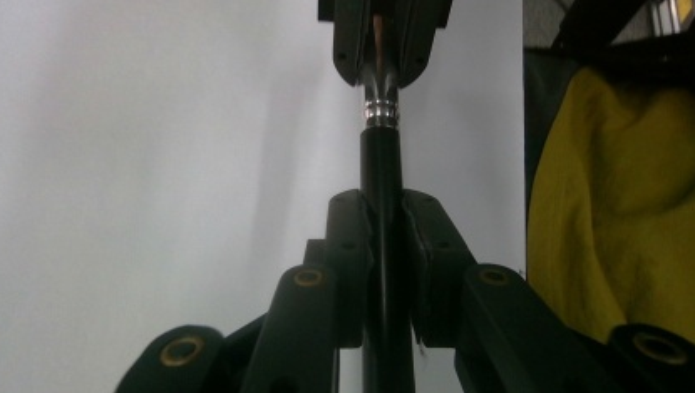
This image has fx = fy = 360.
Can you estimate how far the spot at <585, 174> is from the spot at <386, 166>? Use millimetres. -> 219 millimetres.
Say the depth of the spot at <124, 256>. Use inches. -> 5.9 inches.
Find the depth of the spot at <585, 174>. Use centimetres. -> 25.0 centimetres.
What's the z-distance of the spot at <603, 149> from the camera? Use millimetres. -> 253 millimetres.
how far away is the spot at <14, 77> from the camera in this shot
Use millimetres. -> 164 millimetres.
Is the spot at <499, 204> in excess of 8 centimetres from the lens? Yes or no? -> Yes.
